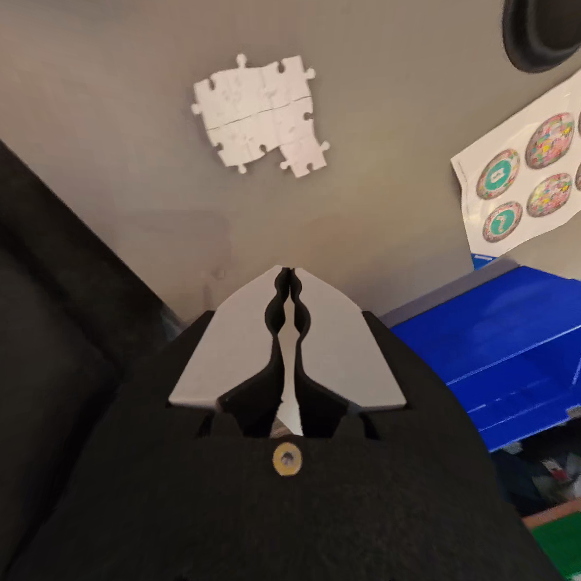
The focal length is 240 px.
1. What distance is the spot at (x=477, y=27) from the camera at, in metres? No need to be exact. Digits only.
0.18
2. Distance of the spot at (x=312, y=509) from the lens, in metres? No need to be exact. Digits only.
0.04
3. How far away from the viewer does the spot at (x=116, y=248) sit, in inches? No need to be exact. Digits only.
9
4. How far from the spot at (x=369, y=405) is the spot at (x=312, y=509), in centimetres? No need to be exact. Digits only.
3
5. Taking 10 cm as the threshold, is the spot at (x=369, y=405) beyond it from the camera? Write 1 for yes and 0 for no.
0
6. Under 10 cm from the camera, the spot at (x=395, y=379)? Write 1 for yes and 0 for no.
1
